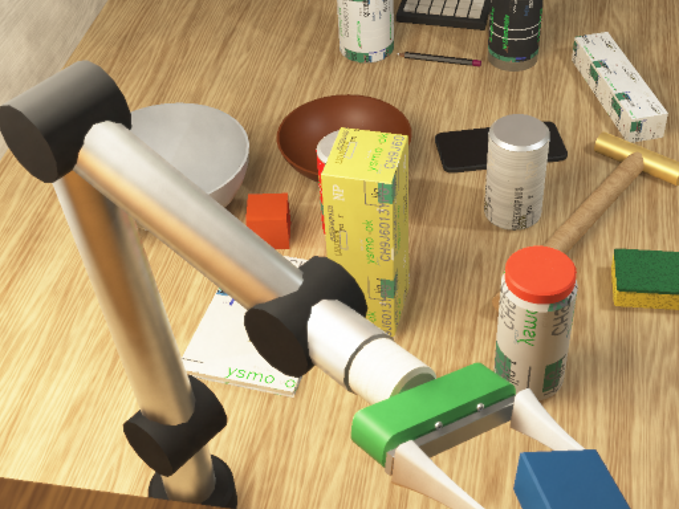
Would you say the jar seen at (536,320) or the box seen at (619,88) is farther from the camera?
The box
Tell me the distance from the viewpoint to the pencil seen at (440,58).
~1468 mm
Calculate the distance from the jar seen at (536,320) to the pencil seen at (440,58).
~607 mm
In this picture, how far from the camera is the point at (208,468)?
~926 mm
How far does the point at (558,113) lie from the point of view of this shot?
~1379 mm
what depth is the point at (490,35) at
~1443 mm
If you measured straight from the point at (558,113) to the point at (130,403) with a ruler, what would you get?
~667 mm
